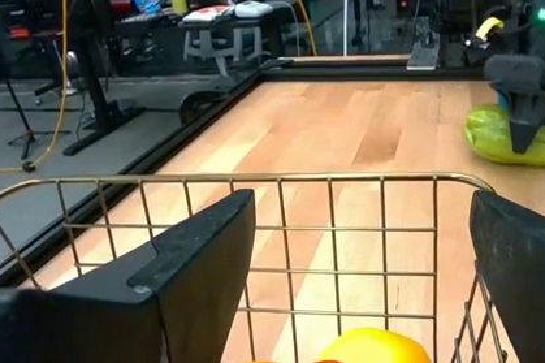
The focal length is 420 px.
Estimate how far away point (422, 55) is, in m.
0.804
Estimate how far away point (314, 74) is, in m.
0.809
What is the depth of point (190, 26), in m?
2.028
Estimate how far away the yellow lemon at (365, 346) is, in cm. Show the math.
True size: about 4.8 cm
Opposite edges: (329, 346), (422, 346)
Apparent size = 422 - 329 = 93 px
Depth = focal length * true size / apparent size = 420 * 4.8 / 93 = 21.7 cm
